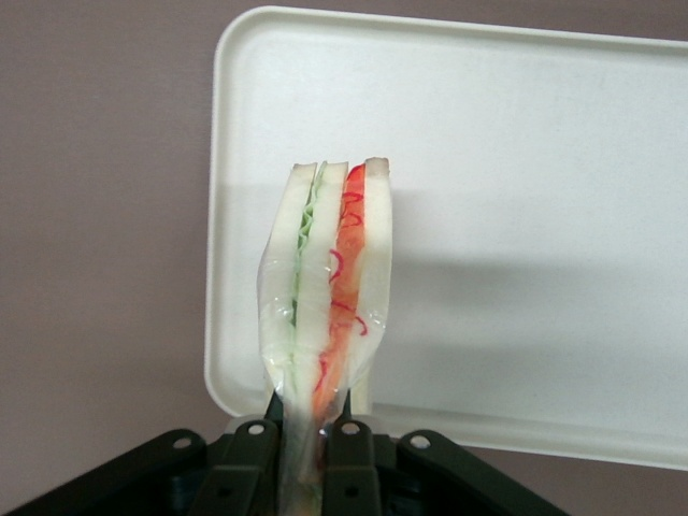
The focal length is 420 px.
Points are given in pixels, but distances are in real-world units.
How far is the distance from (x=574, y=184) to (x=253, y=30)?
219mm

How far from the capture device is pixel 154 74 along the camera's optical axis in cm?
26.2

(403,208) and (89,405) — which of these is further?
(89,405)

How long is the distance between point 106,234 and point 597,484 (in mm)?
389

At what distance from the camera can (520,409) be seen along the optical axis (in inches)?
11.46

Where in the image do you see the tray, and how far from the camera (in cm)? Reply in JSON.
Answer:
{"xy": [516, 162], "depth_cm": 26.0}

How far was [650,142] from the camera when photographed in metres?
0.254

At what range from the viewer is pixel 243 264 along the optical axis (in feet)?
0.920

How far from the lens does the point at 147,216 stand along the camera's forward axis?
0.919 ft

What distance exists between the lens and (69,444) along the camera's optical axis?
1.041 ft

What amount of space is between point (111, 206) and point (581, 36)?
1.020 ft

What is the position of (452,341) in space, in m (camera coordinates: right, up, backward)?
(0.072, -0.053, -0.284)

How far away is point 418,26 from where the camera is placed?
0.794 feet

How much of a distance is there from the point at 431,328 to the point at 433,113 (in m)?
0.139

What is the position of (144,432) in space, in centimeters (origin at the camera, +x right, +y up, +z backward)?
(-15.2, -12.7, -31.2)

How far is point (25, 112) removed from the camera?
0.889 feet

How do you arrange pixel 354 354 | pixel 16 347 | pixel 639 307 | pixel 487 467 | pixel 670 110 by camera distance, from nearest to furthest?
1. pixel 487 467
2. pixel 354 354
3. pixel 670 110
4. pixel 639 307
5. pixel 16 347

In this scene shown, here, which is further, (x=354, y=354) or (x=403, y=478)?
(x=354, y=354)
